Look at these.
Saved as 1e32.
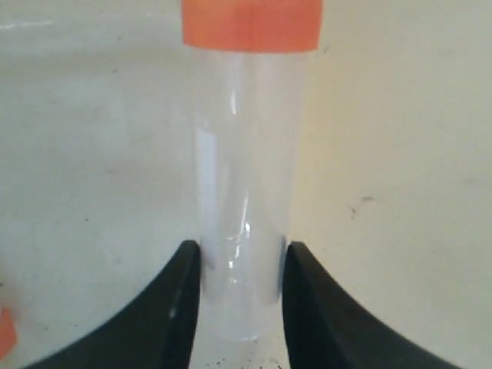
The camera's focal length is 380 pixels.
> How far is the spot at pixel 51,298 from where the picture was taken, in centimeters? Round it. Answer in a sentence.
The z-distance from the camera to the spot at pixel 51,298 is 17 cm.
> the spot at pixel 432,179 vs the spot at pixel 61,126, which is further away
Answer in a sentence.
Seen from the camera, of the spot at pixel 432,179 and the spot at pixel 61,126 the further one is the spot at pixel 432,179.
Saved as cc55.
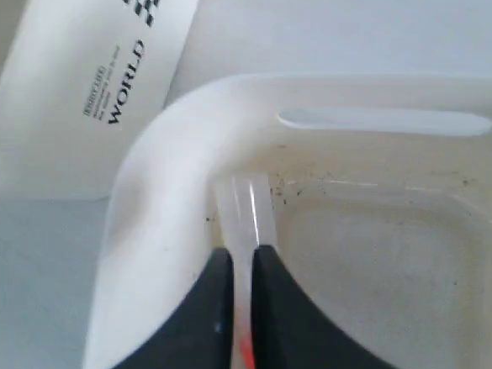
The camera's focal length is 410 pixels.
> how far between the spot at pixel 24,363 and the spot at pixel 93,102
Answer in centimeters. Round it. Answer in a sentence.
The distance of the spot at pixel 24,363 from the spot at pixel 93,102 is about 22 cm.
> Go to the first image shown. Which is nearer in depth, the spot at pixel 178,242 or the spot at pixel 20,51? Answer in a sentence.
Looking at the spot at pixel 178,242 and the spot at pixel 20,51, what sits nearer the lens is the spot at pixel 20,51.
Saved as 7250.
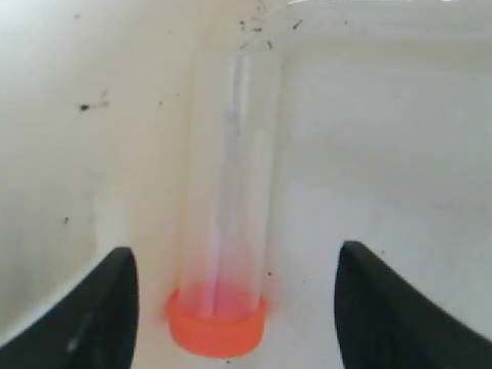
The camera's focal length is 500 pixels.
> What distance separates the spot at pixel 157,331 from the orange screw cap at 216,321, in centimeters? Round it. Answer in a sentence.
The distance from the spot at pixel 157,331 to the orange screw cap at 216,321 is 3 cm.
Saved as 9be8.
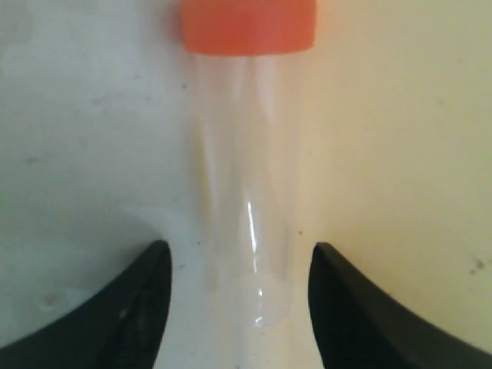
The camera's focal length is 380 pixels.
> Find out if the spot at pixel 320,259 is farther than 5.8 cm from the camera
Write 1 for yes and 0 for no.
1
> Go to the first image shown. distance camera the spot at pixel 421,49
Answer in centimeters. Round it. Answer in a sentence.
The camera depth at the spot at pixel 421,49 is 23 cm.
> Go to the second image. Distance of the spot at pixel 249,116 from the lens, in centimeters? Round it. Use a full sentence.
The distance between the camera and the spot at pixel 249,116 comes out to 17 cm.
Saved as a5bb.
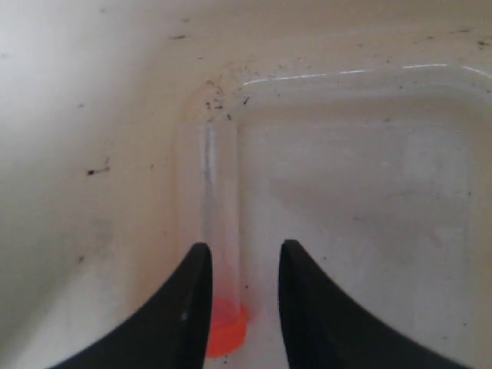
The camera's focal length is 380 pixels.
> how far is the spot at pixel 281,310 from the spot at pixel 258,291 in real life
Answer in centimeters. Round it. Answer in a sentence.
Going straight from the spot at pixel 258,291 to the spot at pixel 281,310 covers 8 cm.
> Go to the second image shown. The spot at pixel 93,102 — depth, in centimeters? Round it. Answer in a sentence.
As far as I can tell, the spot at pixel 93,102 is 23 cm from the camera.
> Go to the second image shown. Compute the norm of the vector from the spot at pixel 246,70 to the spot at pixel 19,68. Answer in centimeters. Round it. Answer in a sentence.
In the real scene, the spot at pixel 246,70 and the spot at pixel 19,68 are separated by 15 cm, point to point.
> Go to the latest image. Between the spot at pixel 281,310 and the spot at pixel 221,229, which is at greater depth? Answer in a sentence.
Of the spot at pixel 281,310 and the spot at pixel 221,229, the one farther from the camera is the spot at pixel 221,229.
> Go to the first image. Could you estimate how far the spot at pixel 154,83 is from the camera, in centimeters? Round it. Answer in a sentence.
The camera depth at the spot at pixel 154,83 is 17 cm.
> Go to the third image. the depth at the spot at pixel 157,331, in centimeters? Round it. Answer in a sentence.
The image puts the spot at pixel 157,331 at a depth of 20 cm.
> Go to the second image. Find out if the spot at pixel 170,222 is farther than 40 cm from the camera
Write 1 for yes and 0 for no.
0
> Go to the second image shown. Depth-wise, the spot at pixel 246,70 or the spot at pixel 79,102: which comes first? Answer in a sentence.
Comparing the spot at pixel 246,70 and the spot at pixel 79,102, the smaller distance from the camera belongs to the spot at pixel 79,102.
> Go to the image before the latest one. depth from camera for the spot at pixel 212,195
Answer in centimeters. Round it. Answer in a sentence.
The range from the camera to the spot at pixel 212,195 is 12 cm.
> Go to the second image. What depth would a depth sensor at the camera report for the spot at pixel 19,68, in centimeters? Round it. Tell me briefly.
The spot at pixel 19,68 sits 18 cm from the camera.
